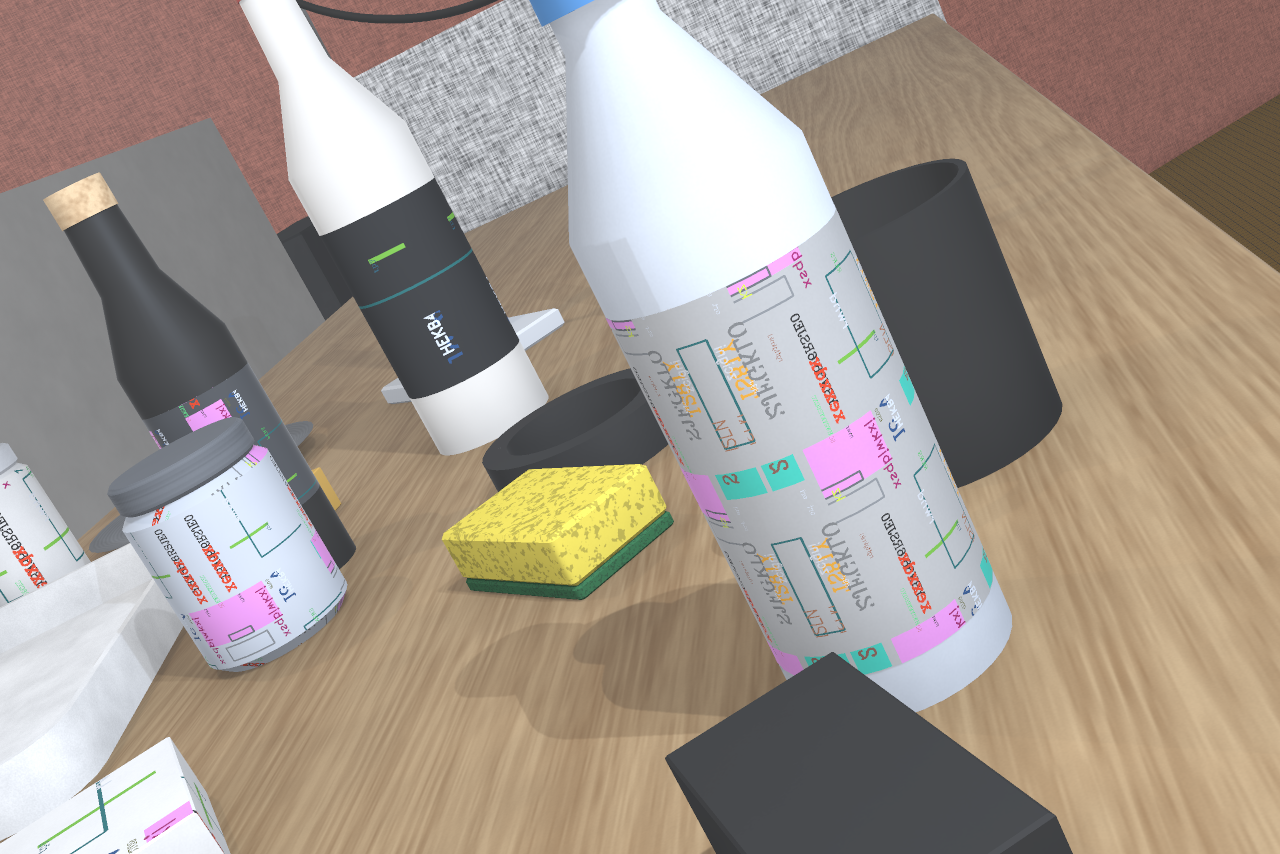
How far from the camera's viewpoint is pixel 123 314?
670mm

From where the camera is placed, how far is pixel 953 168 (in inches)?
18.91

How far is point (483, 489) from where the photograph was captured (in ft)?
2.39

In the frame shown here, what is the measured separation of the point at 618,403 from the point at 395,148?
202 millimetres

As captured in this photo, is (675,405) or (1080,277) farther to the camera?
(1080,277)

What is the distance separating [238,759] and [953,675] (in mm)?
312

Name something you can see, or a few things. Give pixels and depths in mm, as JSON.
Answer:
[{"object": "jar", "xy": [229, 546], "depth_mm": 611}]

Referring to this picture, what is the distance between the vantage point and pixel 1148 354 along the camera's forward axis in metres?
0.50

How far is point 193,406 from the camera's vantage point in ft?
2.21

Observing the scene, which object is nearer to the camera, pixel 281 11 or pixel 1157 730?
pixel 1157 730

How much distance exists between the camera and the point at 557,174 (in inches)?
74.20

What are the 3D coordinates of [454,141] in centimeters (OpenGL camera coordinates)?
(-25.7, 39.5, -188.3)

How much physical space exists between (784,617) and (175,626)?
48.5 centimetres

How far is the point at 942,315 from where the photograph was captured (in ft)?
1.47

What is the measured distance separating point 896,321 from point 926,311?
0.01 metres

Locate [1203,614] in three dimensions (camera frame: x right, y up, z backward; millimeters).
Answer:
(141, -47, -340)

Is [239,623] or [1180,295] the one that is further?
[239,623]

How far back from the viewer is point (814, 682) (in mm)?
320
